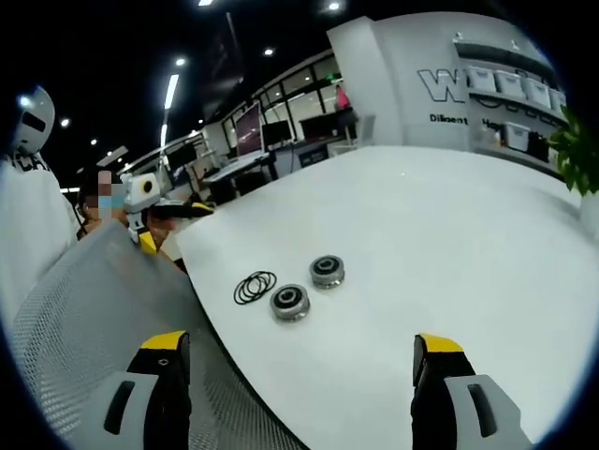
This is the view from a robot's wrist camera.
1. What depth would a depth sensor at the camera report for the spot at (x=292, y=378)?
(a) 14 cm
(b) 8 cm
a
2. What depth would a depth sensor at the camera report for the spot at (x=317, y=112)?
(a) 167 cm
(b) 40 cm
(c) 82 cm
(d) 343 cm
d
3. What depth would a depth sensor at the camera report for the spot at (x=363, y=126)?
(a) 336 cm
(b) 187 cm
b
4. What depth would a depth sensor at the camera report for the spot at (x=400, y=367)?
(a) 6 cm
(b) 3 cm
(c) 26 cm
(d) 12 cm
d
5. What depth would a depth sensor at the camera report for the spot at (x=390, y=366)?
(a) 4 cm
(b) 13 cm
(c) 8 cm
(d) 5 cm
b
